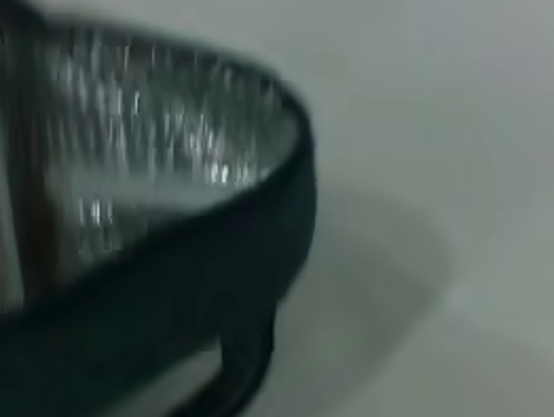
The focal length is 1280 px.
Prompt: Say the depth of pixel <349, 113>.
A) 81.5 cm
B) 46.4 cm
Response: B) 46.4 cm

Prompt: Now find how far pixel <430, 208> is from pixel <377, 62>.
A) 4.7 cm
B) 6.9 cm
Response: B) 6.9 cm

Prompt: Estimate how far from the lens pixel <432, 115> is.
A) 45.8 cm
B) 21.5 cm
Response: A) 45.8 cm

